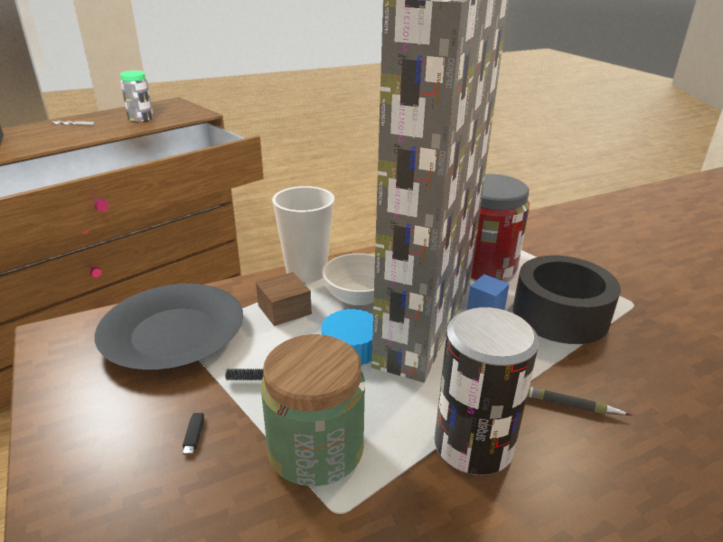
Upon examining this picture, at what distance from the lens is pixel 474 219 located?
0.616 meters

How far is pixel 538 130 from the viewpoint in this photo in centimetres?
359.5

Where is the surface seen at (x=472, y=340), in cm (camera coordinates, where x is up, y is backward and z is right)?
(-4.9, -39.8, 7.9)

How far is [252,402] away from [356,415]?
13.7 cm

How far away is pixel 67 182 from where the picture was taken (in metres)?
1.156

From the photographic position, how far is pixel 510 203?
63.8 centimetres

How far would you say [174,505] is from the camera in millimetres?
421

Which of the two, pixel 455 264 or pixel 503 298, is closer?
pixel 455 264

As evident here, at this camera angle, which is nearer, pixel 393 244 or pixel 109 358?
pixel 393 244

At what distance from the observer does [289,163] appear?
3021 mm

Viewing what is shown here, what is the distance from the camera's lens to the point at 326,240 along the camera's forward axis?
66.7 centimetres

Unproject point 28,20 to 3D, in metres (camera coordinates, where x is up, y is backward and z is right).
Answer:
(2.073, -4.632, -2.753)

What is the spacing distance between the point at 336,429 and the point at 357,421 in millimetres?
22

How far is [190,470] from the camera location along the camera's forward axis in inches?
17.67

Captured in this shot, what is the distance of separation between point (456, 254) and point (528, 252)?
0.248 metres

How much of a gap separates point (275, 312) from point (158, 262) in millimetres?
1099

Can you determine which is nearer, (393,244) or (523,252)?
(393,244)

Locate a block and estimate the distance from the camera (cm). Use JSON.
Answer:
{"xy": [284, 298], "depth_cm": 59.9}

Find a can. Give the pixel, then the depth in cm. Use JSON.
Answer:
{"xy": [483, 388], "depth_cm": 39.5}
